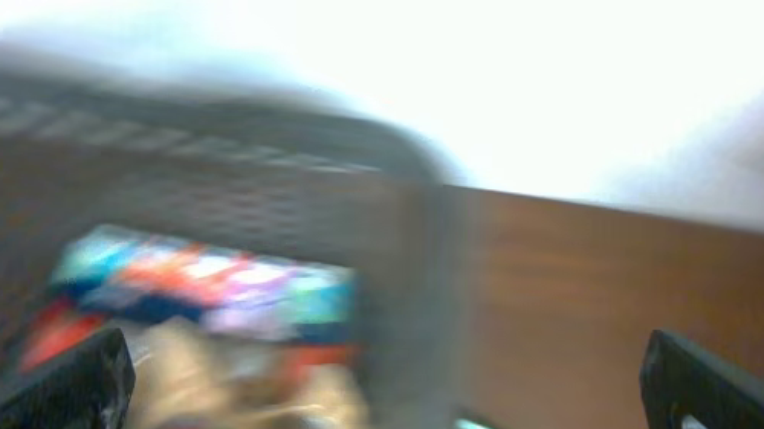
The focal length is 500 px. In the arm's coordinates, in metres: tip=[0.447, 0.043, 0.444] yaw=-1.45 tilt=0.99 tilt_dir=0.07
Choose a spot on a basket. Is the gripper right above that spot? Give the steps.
Basket: at (46, 158)
Going straight down, the gripper lands: below the picture
Offset right in the picture ≈ -0.268 m
Offset up in the picture ≈ 0.207 m
Picture right, in the arm's axes = (cos(yaw), sin(yaw)) = (cos(-1.45), sin(-1.45)) = (0.121, -0.993)
Picture up, in the arm's axes = (-sin(yaw), cos(yaw)) = (0.993, 0.121)
Move = offset right × picture right + offset up × picture up = -0.268 × (0.121, -0.993) + 0.207 × (0.993, 0.121) = (0.173, 0.291) m
Target = tip + move = (0.447, 0.043) + (0.173, 0.291) = (0.620, 0.334) m
Distance to move = √(0.173² + 0.291²) = 0.339 m
Lined up (within 0.02 m)? 0.339 ≥ 0.02, so no
